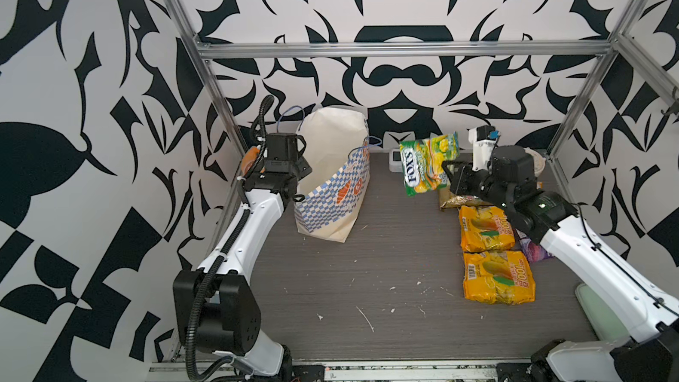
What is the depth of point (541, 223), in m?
0.514
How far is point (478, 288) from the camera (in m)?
0.855
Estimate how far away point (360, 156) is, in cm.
88.3
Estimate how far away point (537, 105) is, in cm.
113.3
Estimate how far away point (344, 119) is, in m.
0.971
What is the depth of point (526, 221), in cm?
52.5
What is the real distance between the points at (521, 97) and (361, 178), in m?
0.623
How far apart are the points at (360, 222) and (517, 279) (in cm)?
47.2
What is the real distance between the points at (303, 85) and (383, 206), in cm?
47.5
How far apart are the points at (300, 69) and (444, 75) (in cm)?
45.6
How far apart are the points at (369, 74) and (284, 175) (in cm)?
55.8
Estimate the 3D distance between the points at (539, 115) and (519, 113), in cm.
7.0
